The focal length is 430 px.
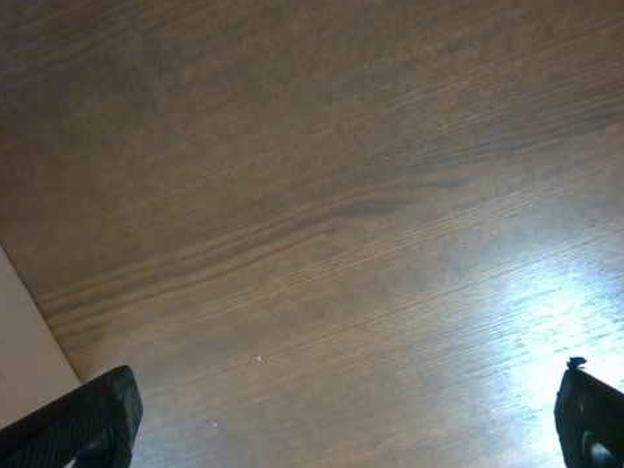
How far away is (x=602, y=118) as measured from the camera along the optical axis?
0.927 feet

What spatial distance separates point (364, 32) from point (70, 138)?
0.709ft

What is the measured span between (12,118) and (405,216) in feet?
0.922

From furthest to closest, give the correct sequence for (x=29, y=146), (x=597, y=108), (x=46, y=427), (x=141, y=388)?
1. (x=141, y=388)
2. (x=29, y=146)
3. (x=597, y=108)
4. (x=46, y=427)

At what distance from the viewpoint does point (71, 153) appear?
31.2cm

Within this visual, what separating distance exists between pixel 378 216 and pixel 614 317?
200mm

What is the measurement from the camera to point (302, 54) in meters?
0.289

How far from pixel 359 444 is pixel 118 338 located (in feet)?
0.671

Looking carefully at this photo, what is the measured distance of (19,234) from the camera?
0.325 m

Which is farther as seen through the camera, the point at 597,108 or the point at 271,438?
the point at 271,438

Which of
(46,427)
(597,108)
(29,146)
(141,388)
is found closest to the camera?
(46,427)

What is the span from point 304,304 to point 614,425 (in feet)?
0.847

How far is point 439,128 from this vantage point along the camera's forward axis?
29.1 cm

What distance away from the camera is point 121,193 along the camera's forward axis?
0.315 metres

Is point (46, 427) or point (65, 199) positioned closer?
point (46, 427)

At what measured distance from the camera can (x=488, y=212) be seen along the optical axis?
0.983 ft

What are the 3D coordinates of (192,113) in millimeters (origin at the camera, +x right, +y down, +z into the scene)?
(-81, -83, 301)

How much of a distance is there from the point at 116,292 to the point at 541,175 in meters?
0.323

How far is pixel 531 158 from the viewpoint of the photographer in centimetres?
29.1

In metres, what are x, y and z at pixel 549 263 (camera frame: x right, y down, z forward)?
(0.178, 0.022, 0.303)

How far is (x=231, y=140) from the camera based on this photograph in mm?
303

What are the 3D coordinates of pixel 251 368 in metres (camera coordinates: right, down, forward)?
(-0.045, 0.103, 0.333)
